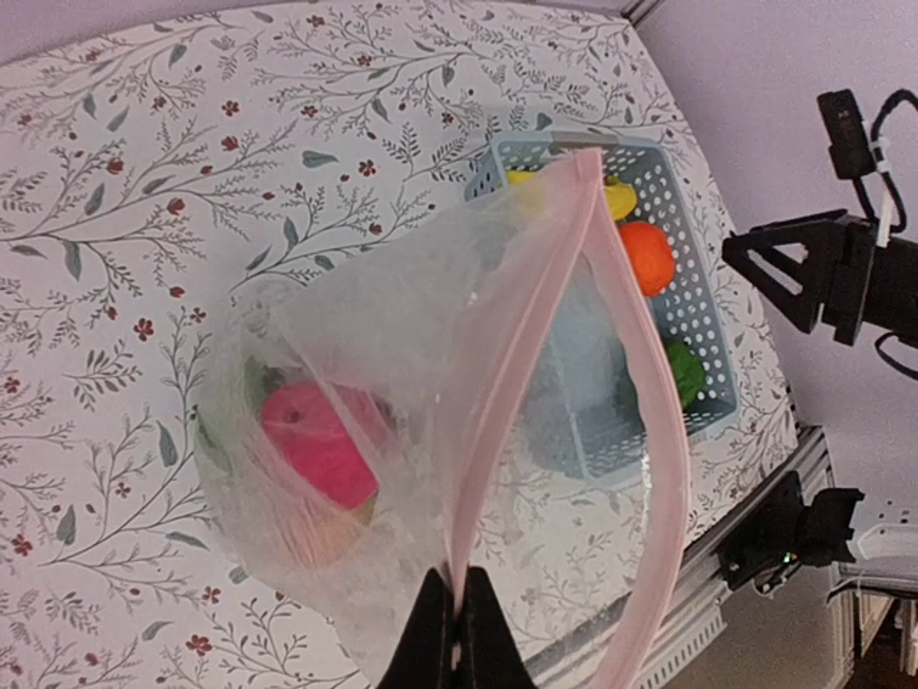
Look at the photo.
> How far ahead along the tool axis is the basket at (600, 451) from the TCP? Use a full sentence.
The fingertips would draw even with the basket after a forward move of 287 mm.
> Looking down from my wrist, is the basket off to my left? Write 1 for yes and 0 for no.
0
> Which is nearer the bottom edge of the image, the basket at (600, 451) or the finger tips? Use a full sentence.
The finger tips are nearer the bottom of the image than the basket at (600, 451).
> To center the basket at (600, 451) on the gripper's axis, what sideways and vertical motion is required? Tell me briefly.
Shift 135 mm right and 196 mm down.
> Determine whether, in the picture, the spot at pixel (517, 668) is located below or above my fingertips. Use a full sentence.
The spot at pixel (517, 668) appears below the fingertips in the picture.
